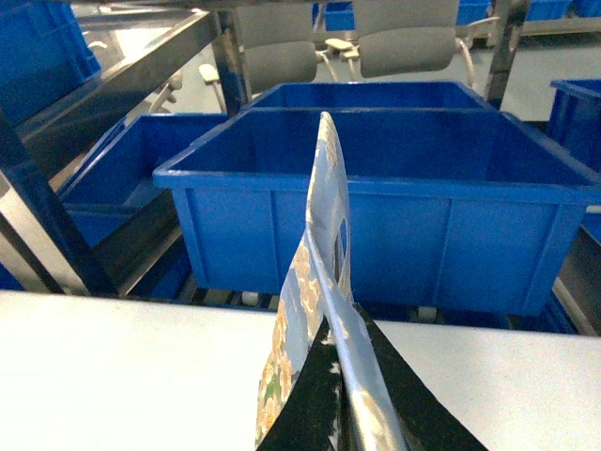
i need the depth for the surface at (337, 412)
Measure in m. 0.064
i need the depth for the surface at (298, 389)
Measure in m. 0.068
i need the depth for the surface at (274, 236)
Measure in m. 0.439
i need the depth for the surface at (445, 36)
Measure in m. 1.384
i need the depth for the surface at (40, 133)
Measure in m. 0.455
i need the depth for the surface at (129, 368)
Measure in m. 0.369
